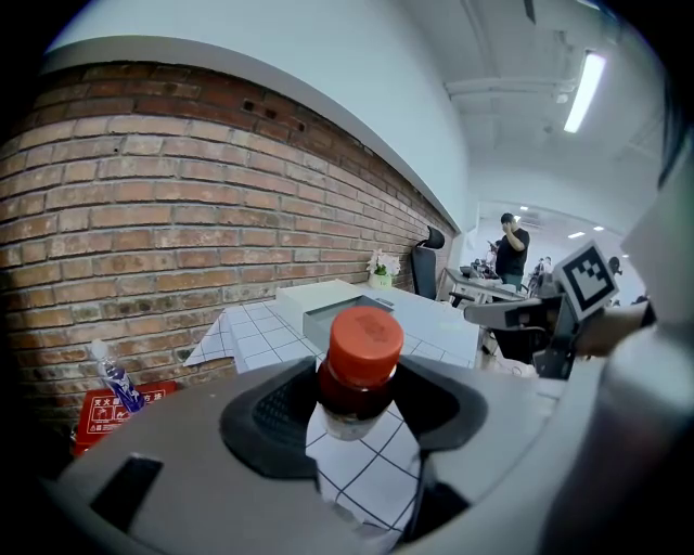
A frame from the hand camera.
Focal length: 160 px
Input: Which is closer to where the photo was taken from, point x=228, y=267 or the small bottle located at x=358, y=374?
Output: the small bottle located at x=358, y=374
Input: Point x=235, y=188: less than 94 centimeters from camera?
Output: yes
